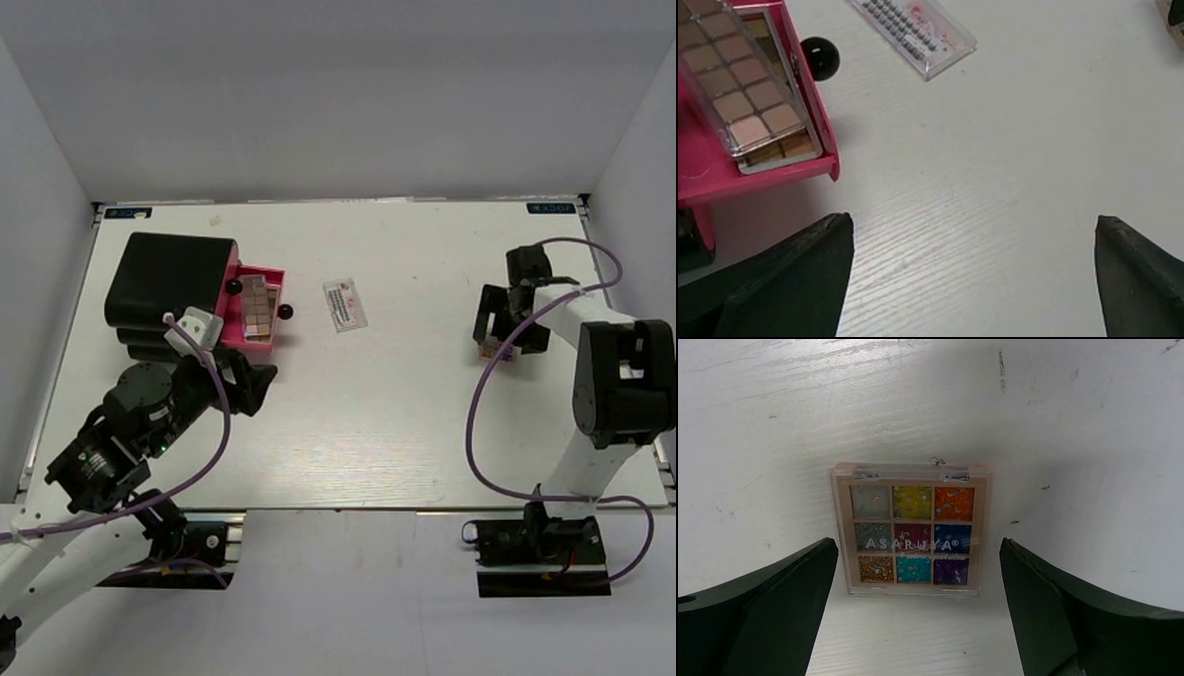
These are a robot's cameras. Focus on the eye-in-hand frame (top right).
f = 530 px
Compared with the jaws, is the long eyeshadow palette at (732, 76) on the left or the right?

I'd say left.

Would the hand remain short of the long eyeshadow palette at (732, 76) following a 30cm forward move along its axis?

No

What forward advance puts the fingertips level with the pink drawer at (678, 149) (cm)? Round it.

Close to 13cm.

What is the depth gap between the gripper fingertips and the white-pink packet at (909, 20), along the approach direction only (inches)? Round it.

13in ahead.

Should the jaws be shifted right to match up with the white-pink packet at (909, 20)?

No

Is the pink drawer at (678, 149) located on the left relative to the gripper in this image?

Yes

